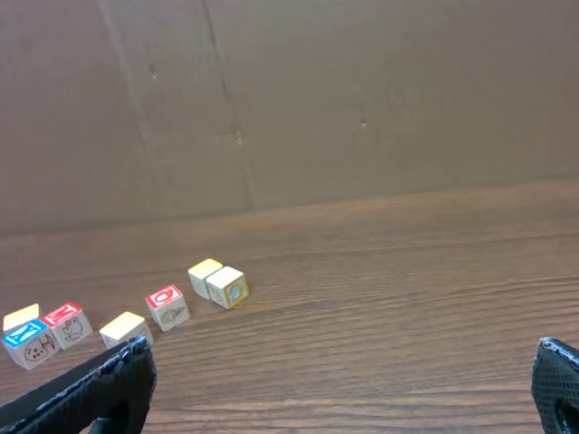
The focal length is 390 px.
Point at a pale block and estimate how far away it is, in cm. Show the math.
Position in the image: (32, 345)
Endpoints: (20, 327), (42, 361)
Span in the image = sqrt((42 - 20)**2 + (361 - 327)**2) = 40 px
True span ~ 4.0 cm
Depth = focal length * true span / span in the image = 390 * 4.0 / 40 = 39.0 cm
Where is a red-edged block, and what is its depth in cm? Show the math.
Position in the image: (67, 319)
Endpoints: (58, 308), (79, 340)
Span in the image = sqrt((79 - 58)**2 + (340 - 308)**2) = 38 px
True span ~ 4.0 cm
Depth = focal length * true span / span in the image = 390 * 4.0 / 38 = 41.1 cm
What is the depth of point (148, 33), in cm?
54.2
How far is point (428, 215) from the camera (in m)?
0.552
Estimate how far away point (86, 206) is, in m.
0.659
